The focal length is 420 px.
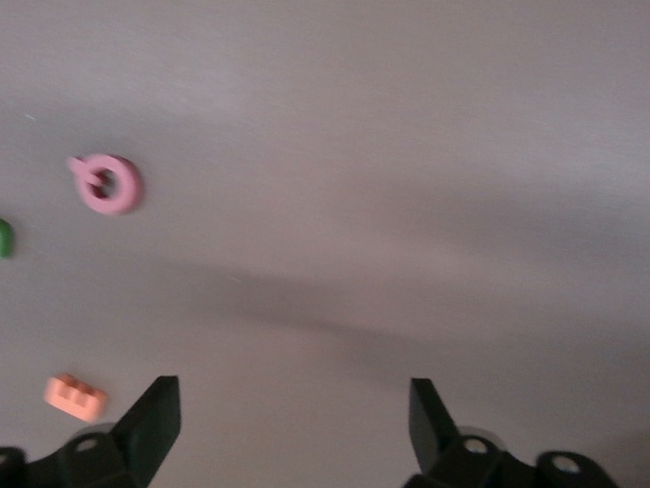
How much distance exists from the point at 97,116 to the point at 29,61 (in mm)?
47

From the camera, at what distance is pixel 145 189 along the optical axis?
235mm

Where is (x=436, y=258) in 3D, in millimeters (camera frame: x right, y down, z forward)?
(60, 8, 227)

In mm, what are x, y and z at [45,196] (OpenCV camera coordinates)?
(-164, -28, 242)

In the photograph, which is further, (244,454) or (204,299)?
(244,454)

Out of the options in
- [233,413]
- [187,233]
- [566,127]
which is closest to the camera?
[566,127]

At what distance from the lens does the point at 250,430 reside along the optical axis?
0.262 meters

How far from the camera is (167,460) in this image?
0.274 m

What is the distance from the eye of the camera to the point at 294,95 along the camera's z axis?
0.216 metres

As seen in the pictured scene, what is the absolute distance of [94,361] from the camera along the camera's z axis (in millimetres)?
263

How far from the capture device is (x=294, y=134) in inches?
8.68

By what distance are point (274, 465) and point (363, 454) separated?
2.30 inches

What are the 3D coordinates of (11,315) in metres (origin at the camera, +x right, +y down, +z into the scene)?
(-0.200, 0.045, 0.262)

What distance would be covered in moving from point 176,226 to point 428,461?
17.9 cm

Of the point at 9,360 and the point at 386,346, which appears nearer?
the point at 386,346

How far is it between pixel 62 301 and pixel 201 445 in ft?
0.416

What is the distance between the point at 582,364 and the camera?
0.232m

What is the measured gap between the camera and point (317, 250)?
233 mm

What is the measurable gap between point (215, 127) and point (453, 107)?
0.406 ft

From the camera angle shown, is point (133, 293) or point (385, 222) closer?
point (385, 222)

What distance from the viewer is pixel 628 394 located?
0.766ft

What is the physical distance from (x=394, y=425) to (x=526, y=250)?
12.8 centimetres

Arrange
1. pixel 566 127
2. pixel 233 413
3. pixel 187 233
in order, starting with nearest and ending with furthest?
pixel 566 127 → pixel 187 233 → pixel 233 413
